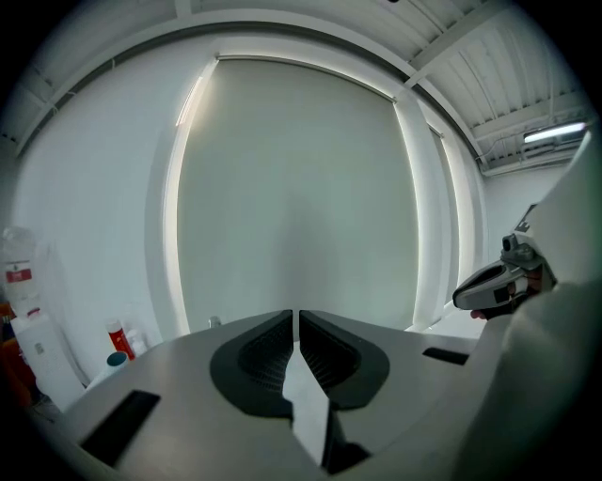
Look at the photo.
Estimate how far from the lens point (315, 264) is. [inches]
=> roughly 25.7 inches
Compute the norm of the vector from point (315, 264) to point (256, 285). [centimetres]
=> roughly 28.1 centimetres
